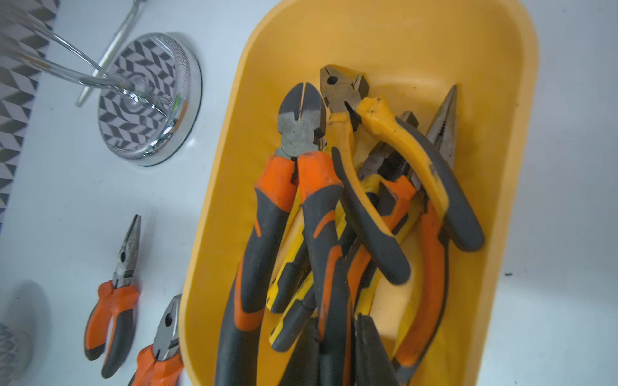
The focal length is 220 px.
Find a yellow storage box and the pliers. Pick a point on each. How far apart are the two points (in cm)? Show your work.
Yellow storage box: at (419, 46), depth ≈ 14.6 cm
Pliers: at (119, 295), depth ≈ 23.2 cm
Gap in the image plane ≈ 34.3 cm
Depth gap = 23.2 - 14.6 = 8.6 cm
Distance = sqrt(gap in the image plane^2 + depth gap^2) = sqrt(34.3^2 + 8.6^2) = 35.4 cm
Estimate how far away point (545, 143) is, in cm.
15.1
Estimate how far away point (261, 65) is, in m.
0.16
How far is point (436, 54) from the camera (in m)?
0.15
